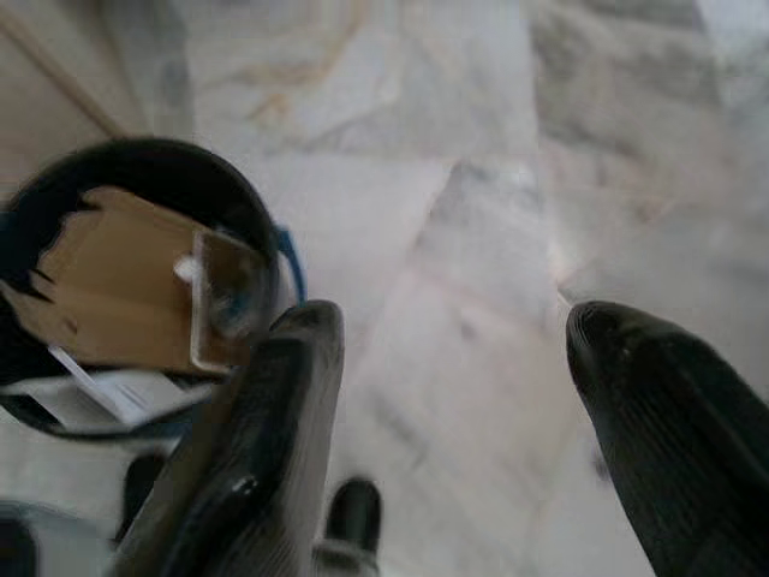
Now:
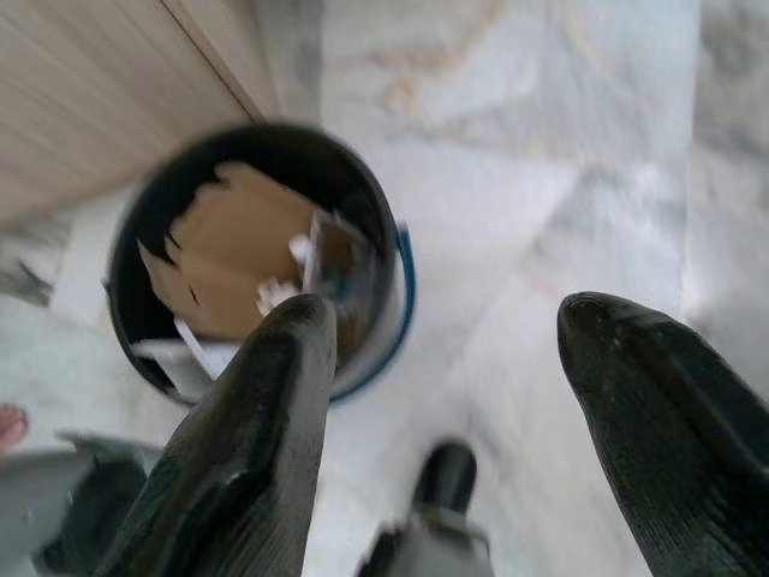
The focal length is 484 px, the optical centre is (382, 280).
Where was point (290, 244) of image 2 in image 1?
[173, 264]
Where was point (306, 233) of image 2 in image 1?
[190, 251]
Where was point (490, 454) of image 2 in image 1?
[403, 441]
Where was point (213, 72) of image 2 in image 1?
[67, 97]
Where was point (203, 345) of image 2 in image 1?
[91, 374]
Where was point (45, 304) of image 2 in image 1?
out of view
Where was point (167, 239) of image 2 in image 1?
[32, 273]
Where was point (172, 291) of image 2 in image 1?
[45, 325]
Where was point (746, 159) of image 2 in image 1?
[583, 145]
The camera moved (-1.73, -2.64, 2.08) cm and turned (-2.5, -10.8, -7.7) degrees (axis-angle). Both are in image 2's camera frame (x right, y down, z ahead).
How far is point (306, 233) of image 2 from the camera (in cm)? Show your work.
In image 1: (190, 251)
Lens distortion: small
Corrected for the turn = (190, 251) rotated by (2.5, 10.8, 7.7) degrees = (295, 214)
Shift in y = 214 - 233 = -19 px
Pixels from centre = 214 - 280 = -66 px
Depth = (focal length × move down - pixels from centre × move ahead) / shift = (484 × (-2.64) - (-66) × 2.08) / (-19) = (-1277.76 - (-137.28)) / (-19) = -1140.48 / (-19) = 60.0 cm
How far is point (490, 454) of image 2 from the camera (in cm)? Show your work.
In image 1: (403, 441)
Lens distortion: small
Corrected for the turn = (403, 441) rotated by (2.5, 10.8, 7.7) degrees = (474, 429)
Shift in y = 429 - 454 = -25 px
Pixels from centre = 429 - 280 = 149 px
Depth = (focal length × move down - pixels from centre × move ahead) / shift = (484 × (-2.64) - 149 × 2.08) / (-25) = (-1277.76 - 309.92) / (-25) = -1587.68 / (-25) = 63.5 cm
